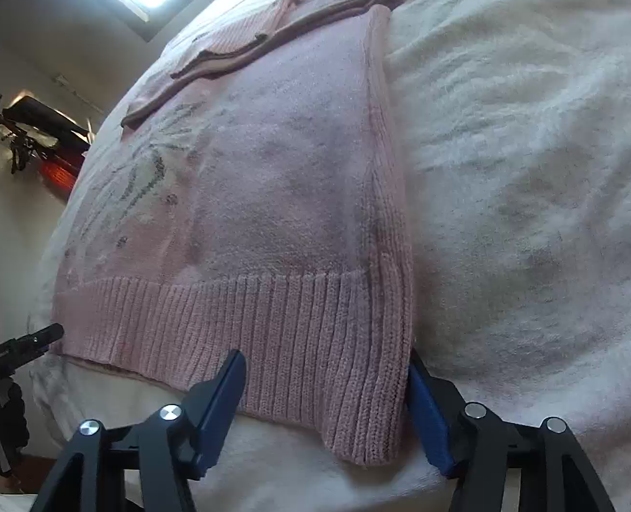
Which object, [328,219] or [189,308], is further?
[189,308]

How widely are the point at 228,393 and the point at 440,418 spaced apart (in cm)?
7.1

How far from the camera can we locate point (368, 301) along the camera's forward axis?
11.8 cm

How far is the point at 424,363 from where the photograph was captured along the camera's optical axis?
0.104 metres

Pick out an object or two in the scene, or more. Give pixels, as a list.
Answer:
- red glow (57,176)

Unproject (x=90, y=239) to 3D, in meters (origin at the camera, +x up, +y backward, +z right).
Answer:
(0.025, -0.281, -0.270)

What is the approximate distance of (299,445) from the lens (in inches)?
4.51

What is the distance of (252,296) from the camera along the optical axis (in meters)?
0.156

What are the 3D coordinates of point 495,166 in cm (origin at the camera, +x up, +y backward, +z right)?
(4.2, -11.1, 8.0)

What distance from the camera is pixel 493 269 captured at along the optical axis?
3.96 inches

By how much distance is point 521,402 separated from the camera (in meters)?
0.076

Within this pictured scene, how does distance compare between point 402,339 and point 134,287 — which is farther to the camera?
point 134,287

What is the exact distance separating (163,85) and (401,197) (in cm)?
47.5

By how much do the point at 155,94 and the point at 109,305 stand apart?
1.204 ft

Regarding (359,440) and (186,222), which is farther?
(186,222)

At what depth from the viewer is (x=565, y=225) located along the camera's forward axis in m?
0.087

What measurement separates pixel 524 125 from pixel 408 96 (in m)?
0.070

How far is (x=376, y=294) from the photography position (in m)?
0.117
